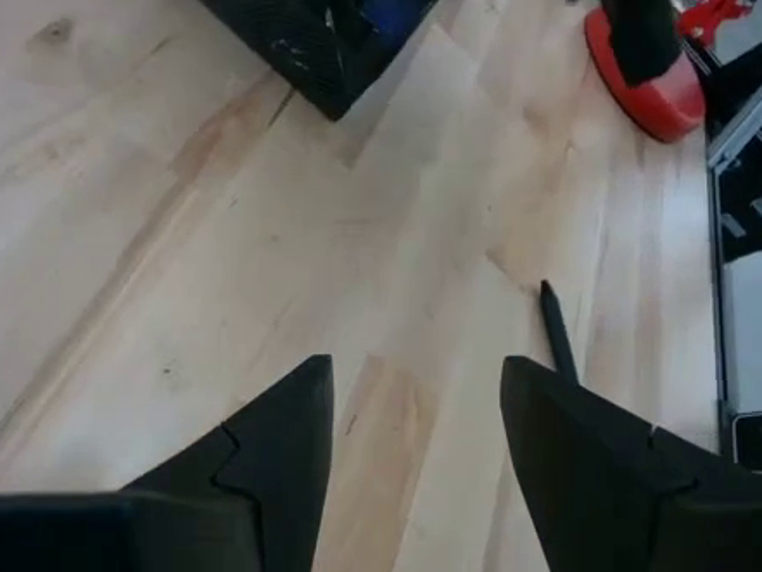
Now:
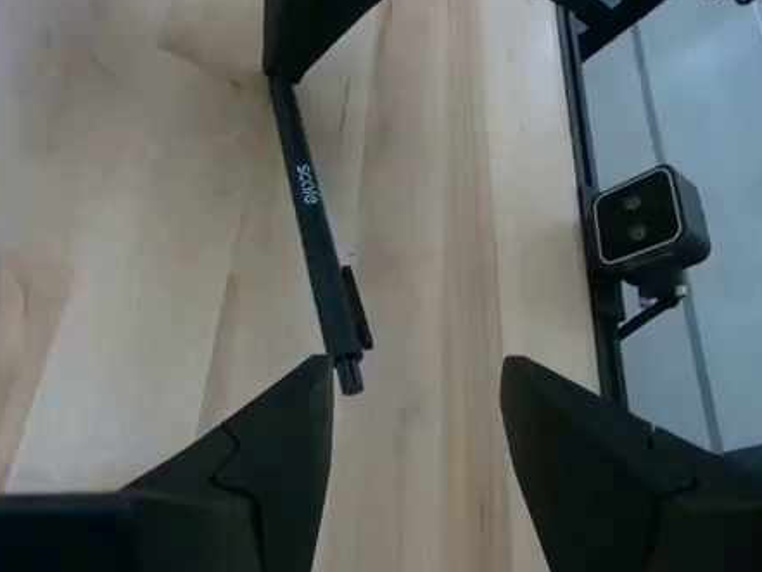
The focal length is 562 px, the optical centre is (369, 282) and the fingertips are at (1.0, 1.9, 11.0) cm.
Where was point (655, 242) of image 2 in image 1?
out of view
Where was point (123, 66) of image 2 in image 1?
[467, 266]
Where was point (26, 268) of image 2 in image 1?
[419, 390]
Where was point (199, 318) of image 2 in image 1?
[493, 460]
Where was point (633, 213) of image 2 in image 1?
out of view
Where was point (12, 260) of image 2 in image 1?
[414, 383]
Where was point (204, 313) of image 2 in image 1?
[495, 459]
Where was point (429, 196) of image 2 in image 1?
[620, 387]
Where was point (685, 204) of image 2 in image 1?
out of view
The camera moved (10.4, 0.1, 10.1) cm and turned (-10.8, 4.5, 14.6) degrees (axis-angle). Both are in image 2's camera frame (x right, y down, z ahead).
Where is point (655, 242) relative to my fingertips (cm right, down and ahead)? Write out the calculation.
Match in image 1: out of view, so can't triangulate
Depth ≈ 26.7 cm
Right of the camera = (x - centre x) × depth / focal length = (655 - 369) × 26.7 / 562 = 13.6 cm
Down from the camera = (y - centre y) × depth / focal length = (242 - 282) × 26.7 / 562 = -1.9 cm
From the fingertips = (right, down, depth) - fingertips = (13.6, -1.9, 26.7) - (1.0, 1.9, 11.0) = (12.6, -3.8, 15.7) cm
Between the fingers? no
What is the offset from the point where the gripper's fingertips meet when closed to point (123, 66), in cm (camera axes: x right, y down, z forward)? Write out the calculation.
Match in image 1: (467, 266)
Lens distortion: small
With the camera's turn undone = (467, 266) rotated by (10.8, -4.5, -14.6) degrees = (404, 141)
Disparity in x = 404 - 123 = 281 px
Pixels from centre = 404 - 369 = 35 px
Depth = (focal length × move right - pixels from centre × move ahead) / disparity = (562 × 10.4 - 35 × 10.1) / 281 = (5844.8 - 353.5) / 281 = 5491.3 / 281 = 19.5 cm
Right of the camera = (x - centre x) × depth / focal length = (123 - 369) × 19.5 / 562 = -8.5 cm
Down from the camera = (y - centre y) × depth / focal length = (66 - 282) × 19.5 / 562 = -7.5 cm
From the fingertips = (right, down, depth) - fingertips = (-8.5, -7.5, 19.5) - (1.0, 1.9, 11.0) = (-9.5, -9.4, 8.5) cm
Between the fingers? no
